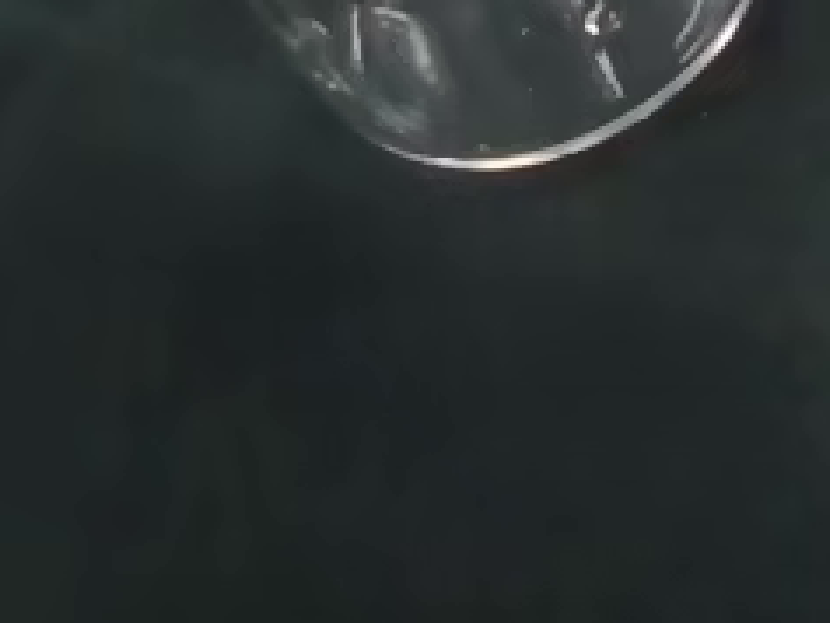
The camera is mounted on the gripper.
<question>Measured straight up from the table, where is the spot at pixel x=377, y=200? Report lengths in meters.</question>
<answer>0.000 m</answer>
